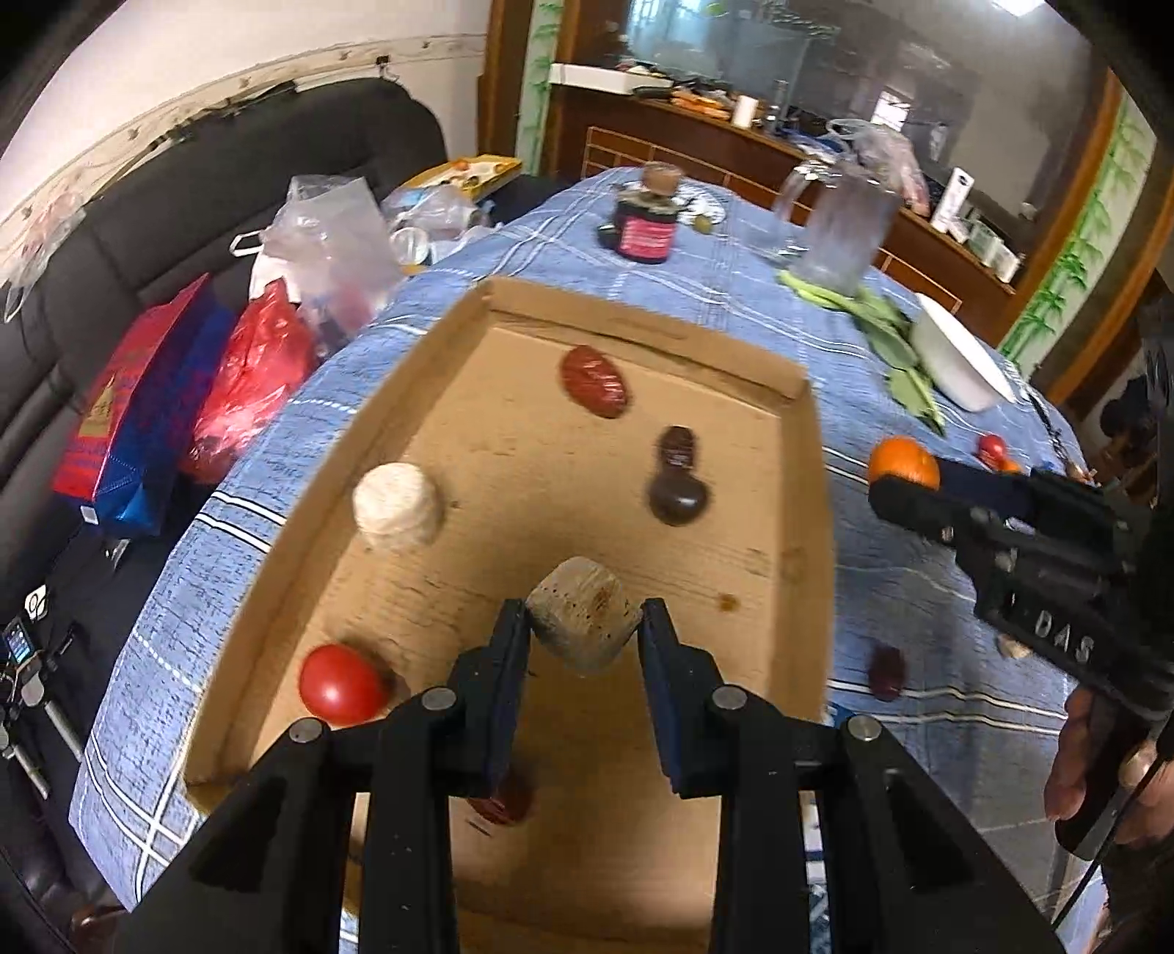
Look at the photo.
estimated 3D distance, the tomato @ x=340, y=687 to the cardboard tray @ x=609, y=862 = 4 inches
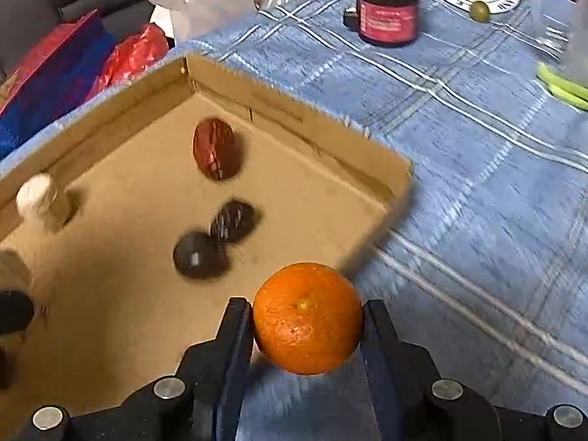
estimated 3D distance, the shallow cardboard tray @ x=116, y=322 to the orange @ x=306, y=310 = 5 inches
